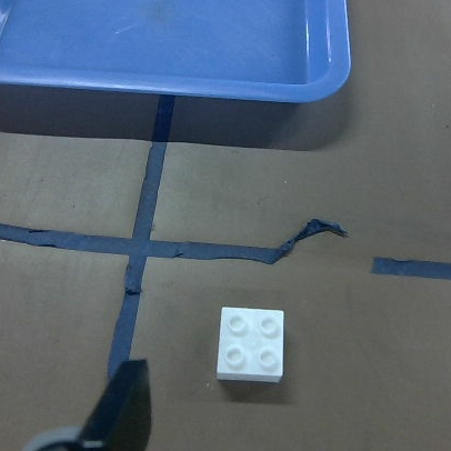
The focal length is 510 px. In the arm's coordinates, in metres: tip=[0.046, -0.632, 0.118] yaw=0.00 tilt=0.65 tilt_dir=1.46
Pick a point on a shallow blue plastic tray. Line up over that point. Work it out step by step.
Shallow blue plastic tray: pixel (214, 7)
Spot straight below the gripper: (275, 419)
Error right in the image ≈ -0.042 m
Error up in the image ≈ 0.287 m
Image right, in the arm's axes = (cos(yaw), sin(yaw)) = (cos(0.00), sin(0.00)) = (1.000, 0.000)
Image up, in the arm's axes = (-sin(yaw), cos(yaw)) = (0.000, 1.000)
Move = error right × image right + error up × image up = -0.042 × (1.000, 0.000) + 0.287 × (0.000, 1.000) = (-0.042, 0.287) m
New position = tip + move = (0.046, -0.632) + (-0.042, 0.287) = (0.004, -0.345) m
Distance to move = √((-0.042)² + 0.287²) = 0.290 m
Lined up to begin with (within 0.02 m)? 0.290 ≥ 0.02, so no
